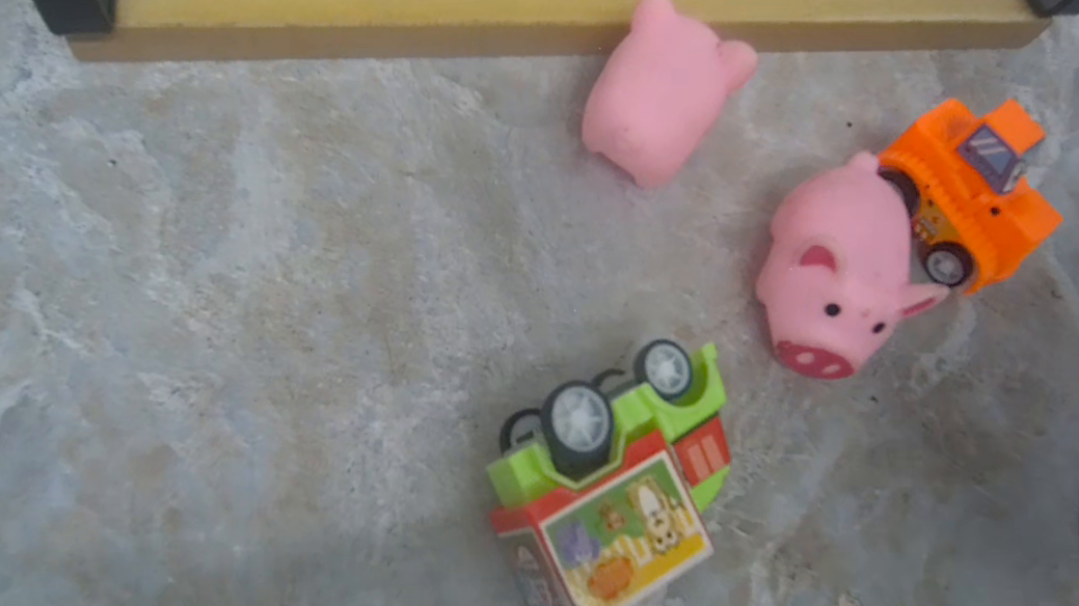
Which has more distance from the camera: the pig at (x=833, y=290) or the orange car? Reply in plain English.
The orange car is farther.
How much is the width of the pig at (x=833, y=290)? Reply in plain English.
About 0.037 metres.
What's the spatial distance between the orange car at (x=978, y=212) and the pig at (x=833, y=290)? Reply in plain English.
approx 0.058 metres
